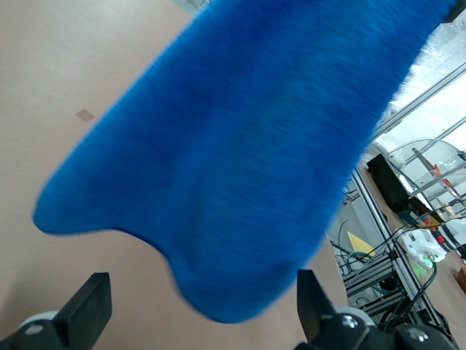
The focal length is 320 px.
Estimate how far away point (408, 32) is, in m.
0.15
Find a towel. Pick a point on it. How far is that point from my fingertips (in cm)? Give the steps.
Where the fingertips would meet: pixel (205, 277), depth ≈ 16.4 cm
Towel: pixel (221, 160), depth ≈ 17.0 cm
Forward = object depth − fingertip depth = 17.0 − 16.4 = 0.6 cm
Right of the fingertips ≈ 0.8 cm
Down from the fingertips ≈ -6.1 cm
Straight-line distance = √(forward² + right² + down²) = √(0.6² + 0.8² + (-6.1)²) = 6.2 cm
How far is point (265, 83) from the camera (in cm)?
16.4
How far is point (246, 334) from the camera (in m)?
0.51
